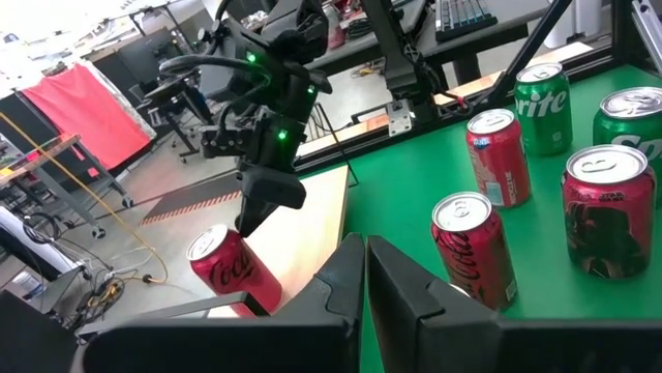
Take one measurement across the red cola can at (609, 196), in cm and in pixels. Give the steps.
Actual size: about 12.8 cm
Edge pixels: (609, 145), (609, 278)
Apparent size = 278 - 145 = 133 px
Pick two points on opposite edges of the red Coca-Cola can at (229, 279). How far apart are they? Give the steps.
Actual size: about 6.3 cm
Edge pixels: (215, 292), (256, 255)
Apparent size = sqrt((256 - 215)^2 + (292 - 255)^2) = 55 px
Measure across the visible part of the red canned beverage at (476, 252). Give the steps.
Actual size: about 6.2 cm
Edge pixels: (443, 265), (505, 241)
Apparent size = sqrt((505 - 443)^2 + (265 - 241)^2) = 66 px
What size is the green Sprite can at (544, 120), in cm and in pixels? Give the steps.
Actual size: about 12.9 cm
Edge pixels: (539, 65), (548, 154)
Apparent size = sqrt((548 - 539)^2 + (154 - 65)^2) = 89 px
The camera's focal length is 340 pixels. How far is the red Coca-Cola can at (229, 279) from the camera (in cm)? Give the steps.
Distance = focal length * actual size / apparent size = 340 * 6.3 / 55 = 38.9 cm
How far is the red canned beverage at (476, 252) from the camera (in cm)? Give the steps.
Distance = focal length * actual size / apparent size = 340 * 6.2 / 66 = 31.9 cm
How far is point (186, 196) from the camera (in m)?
3.502
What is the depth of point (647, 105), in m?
0.316
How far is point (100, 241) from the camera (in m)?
3.527
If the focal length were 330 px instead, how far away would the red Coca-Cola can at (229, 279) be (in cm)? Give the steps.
Distance = focal length * actual size / apparent size = 330 * 6.3 / 55 = 37.8 cm
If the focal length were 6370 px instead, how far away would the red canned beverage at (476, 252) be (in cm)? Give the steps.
Distance = focal length * actual size / apparent size = 6370 * 6.2 / 66 = 598.4 cm
